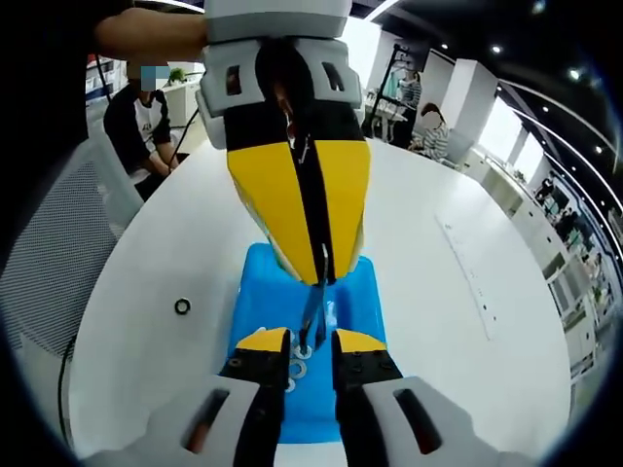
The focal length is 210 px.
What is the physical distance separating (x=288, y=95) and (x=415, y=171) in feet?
2.029

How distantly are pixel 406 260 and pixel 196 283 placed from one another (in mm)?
290

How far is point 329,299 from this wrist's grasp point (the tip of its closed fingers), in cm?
9.7

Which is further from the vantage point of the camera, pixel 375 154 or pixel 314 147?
pixel 375 154

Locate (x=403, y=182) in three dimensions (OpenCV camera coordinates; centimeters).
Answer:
(23.8, -14.6, 49.1)

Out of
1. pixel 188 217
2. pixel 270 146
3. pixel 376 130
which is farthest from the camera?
pixel 376 130

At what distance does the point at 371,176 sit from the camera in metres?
0.464

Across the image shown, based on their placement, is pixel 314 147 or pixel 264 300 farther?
pixel 264 300

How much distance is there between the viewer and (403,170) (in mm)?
549

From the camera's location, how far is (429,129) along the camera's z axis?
166.4 cm

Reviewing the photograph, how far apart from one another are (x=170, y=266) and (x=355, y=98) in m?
0.251

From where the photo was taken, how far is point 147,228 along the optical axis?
232 millimetres

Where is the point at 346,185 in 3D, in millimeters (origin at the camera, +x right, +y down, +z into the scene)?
(11, -17, 65)

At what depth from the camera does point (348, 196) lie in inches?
2.57

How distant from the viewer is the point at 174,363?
135 mm

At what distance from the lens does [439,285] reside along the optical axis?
26.8cm

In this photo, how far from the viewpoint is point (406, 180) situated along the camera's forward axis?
1.646 ft

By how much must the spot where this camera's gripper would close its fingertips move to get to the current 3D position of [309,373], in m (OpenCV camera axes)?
(-0.007, 0.063, 0.035)

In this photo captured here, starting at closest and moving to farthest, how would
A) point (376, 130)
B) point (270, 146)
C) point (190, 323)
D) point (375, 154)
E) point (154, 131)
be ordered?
point (270, 146) < point (190, 323) < point (375, 154) < point (154, 131) < point (376, 130)

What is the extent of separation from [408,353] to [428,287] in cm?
11.2

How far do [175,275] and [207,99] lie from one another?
0.678 feet

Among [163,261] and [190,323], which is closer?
[190,323]

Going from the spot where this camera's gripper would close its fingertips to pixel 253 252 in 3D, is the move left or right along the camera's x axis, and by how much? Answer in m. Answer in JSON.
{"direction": "left", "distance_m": 0.059}

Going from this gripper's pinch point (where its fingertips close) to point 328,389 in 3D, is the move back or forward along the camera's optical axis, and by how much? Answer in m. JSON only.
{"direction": "forward", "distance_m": 0.026}

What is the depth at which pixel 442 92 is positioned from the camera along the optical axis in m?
2.756

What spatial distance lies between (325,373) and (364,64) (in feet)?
14.436

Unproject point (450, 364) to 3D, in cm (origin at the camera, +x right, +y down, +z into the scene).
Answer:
(17.4, 16.0, 18.0)
